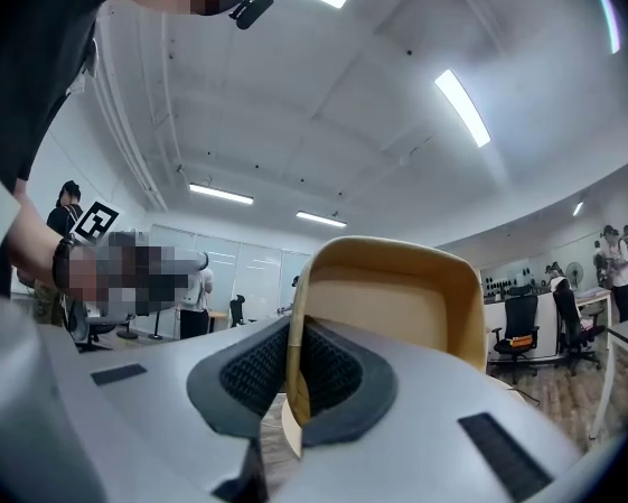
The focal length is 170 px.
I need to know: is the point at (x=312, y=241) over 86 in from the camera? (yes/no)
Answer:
yes
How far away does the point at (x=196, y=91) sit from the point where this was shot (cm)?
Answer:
Close to 156.2 cm.
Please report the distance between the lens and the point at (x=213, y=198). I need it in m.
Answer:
Approximately 3.856 m.
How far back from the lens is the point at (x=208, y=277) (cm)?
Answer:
It's about 236.4 cm away.
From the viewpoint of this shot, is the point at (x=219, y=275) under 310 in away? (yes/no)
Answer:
yes
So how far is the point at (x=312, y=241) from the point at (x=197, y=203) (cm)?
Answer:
333.2 cm
